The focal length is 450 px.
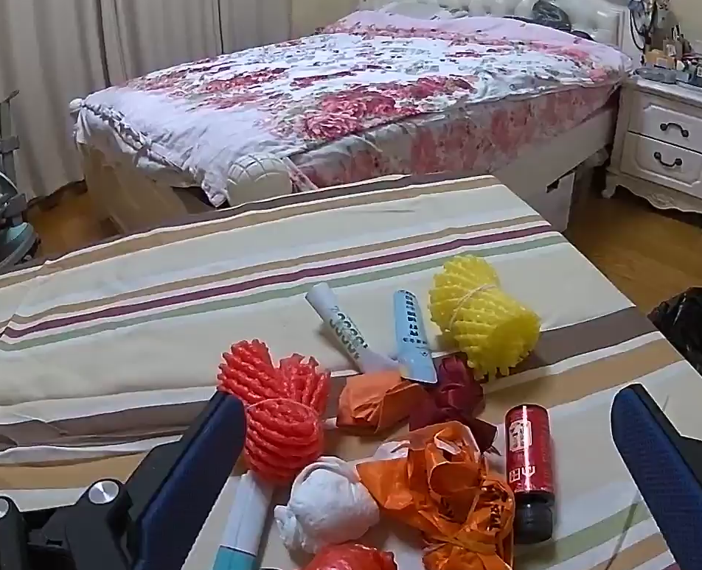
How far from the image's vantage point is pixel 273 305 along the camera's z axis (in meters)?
0.345

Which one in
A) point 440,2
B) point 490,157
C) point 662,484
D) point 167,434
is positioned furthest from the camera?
point 440,2

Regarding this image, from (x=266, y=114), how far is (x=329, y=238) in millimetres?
442

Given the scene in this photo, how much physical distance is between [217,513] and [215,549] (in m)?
0.021

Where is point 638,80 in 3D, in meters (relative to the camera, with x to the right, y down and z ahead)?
(1.112, -0.823, 1.397)

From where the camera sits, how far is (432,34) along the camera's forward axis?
6.036 ft

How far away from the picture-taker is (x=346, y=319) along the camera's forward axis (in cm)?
29.1

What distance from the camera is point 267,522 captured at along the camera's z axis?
8.11 inches

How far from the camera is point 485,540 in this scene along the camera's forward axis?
15.4 cm

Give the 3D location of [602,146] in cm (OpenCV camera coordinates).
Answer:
(102.2, -57.5, 159.4)

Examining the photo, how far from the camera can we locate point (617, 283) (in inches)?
50.34

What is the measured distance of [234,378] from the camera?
0.734 ft

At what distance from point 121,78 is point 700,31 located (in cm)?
314.7

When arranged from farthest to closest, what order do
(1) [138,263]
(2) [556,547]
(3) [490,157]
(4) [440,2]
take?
(4) [440,2] > (3) [490,157] > (1) [138,263] > (2) [556,547]

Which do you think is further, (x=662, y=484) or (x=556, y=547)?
(x=556, y=547)

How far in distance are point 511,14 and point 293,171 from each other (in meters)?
1.996

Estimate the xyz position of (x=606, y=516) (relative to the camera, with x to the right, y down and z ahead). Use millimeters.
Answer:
(121, 118, 176)

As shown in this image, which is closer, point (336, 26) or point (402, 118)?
point (402, 118)

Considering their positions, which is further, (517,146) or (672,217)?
(672,217)

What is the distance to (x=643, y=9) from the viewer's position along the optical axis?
1440mm

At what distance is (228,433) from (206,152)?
2.153ft

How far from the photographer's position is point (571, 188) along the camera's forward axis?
1480mm

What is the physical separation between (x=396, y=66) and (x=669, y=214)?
1.349 meters
